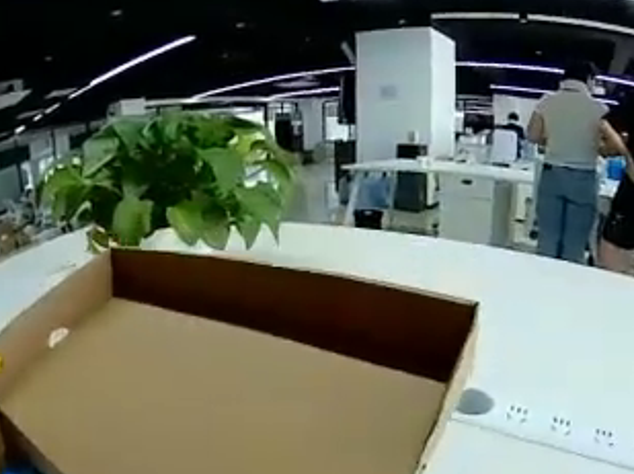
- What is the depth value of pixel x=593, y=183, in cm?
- 219.6cm, roughly.
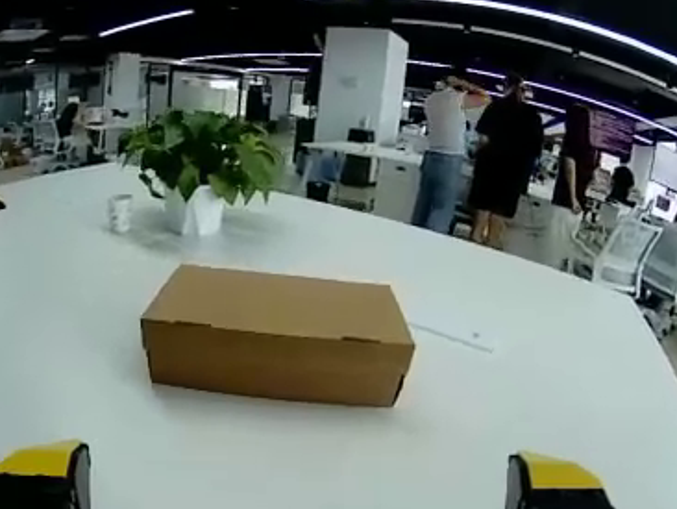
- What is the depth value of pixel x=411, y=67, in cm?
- 621.0cm, roughly.
